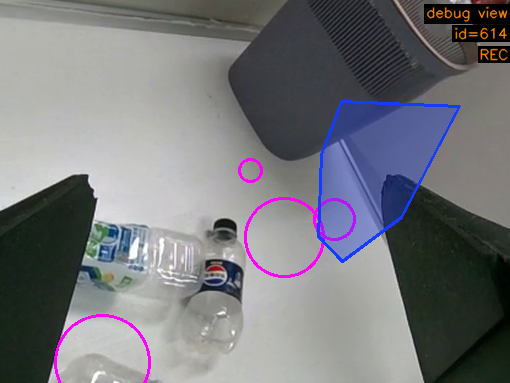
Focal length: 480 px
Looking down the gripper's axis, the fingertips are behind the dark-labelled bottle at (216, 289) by one hundred nine millimetres.
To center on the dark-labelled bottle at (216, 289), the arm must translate left.
